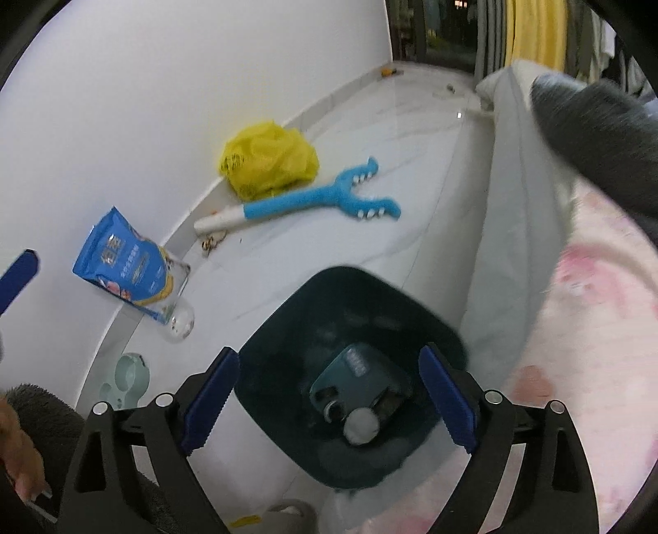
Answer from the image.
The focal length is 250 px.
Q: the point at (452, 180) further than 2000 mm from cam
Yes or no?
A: No
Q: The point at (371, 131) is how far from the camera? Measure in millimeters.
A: About 978 mm
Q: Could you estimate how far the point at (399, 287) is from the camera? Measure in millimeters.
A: About 595 mm
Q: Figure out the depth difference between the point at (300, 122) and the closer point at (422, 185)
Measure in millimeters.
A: About 268 mm
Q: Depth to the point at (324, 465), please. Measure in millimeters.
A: About 224 mm
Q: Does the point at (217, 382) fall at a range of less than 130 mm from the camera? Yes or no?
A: Yes
